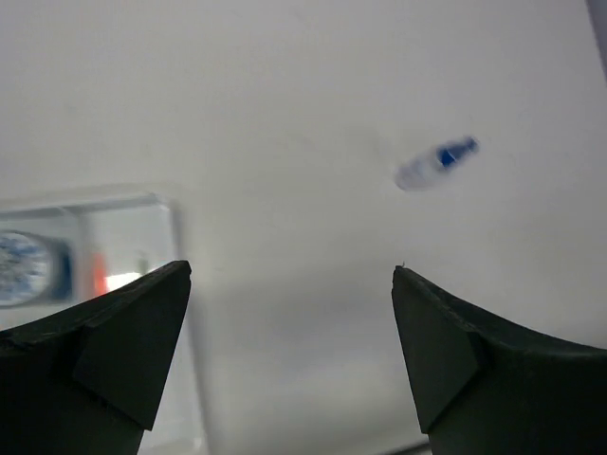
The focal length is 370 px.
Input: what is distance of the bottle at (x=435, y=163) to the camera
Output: around 40.5 centimetres
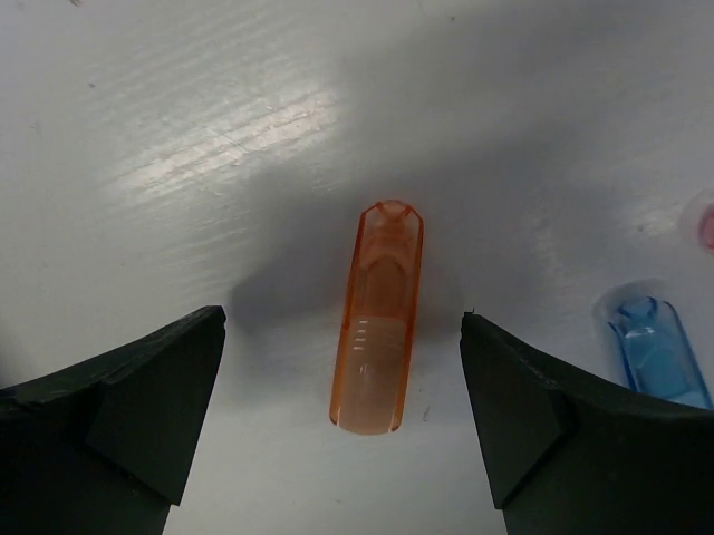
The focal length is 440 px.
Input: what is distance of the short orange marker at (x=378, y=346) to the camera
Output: around 14.8 centimetres
